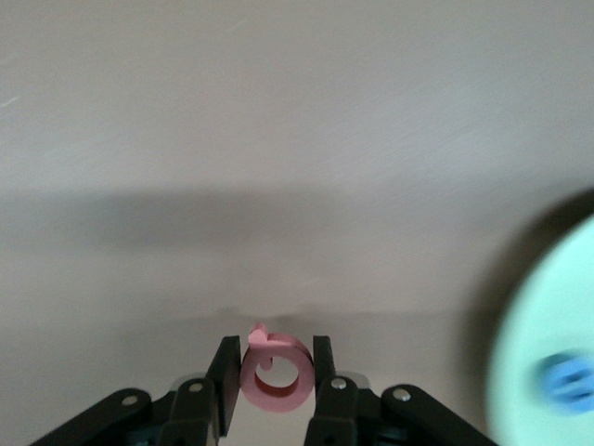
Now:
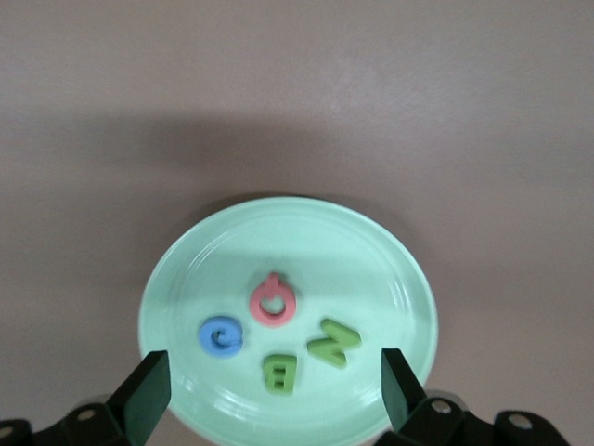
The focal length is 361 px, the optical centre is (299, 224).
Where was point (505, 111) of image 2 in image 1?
out of view
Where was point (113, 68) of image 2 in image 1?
[456, 27]
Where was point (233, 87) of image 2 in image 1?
out of view
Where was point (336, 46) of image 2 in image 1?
out of view
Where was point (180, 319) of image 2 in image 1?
[527, 354]
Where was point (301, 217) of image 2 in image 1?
out of view
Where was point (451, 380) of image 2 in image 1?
out of view
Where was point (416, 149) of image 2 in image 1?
out of view
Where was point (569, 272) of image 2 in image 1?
out of view
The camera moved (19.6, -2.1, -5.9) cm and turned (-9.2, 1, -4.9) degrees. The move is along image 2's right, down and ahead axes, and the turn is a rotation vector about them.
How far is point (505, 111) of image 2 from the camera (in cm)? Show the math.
Match in image 1: out of view, so can't triangulate
Depth ≈ 22.5 cm
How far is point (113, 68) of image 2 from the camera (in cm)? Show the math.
Match in image 1: (456, 27)
Lens distortion: small
Without the rotation = (456, 27) rotated by (9.2, -1, 4.9) degrees = (485, -38)
Shift in x = 485 − 113 = 372 px
Pixels from centre = 485 − 299 = 186 px
Depth = (focal length × move right − pixels from centre × move ahead) ÷ shift = (361 × 19.6 − 186 × (-5.9)) ÷ 372 = (7075.6 − (-1097.4)) ÷ 372 = 8173 ÷ 372 = 22.0 cm
